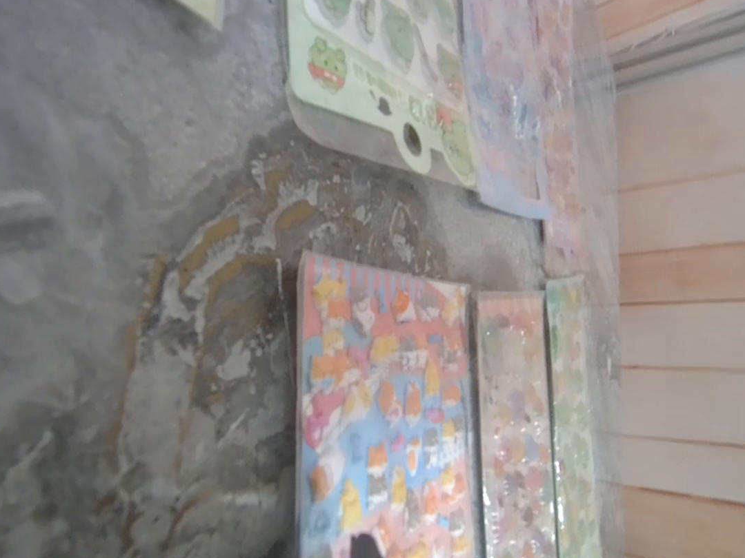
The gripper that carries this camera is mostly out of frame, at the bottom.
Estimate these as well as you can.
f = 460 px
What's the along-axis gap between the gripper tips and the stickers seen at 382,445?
Looks like 33 mm.
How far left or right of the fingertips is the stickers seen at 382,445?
It's 16 mm right.
